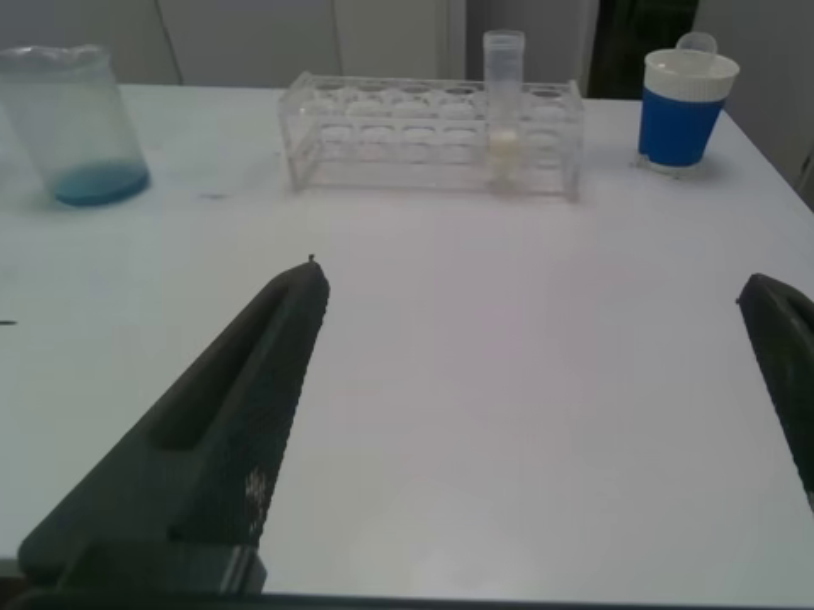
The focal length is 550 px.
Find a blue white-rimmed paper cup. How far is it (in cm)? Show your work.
Position in the image: (689, 73)
Opposite edges: (645, 87), (715, 117)
Size in pixels = √((715 − 645)² + (117 − 87)²) = 76 px
Real size ≈ 6.5 cm
Depth = focal length × real size ÷ size in pixels = 550 × 6.5 ÷ 76 = 47.0 cm
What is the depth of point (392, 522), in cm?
24.0
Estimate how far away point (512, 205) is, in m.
0.448
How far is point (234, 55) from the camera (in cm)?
129.4
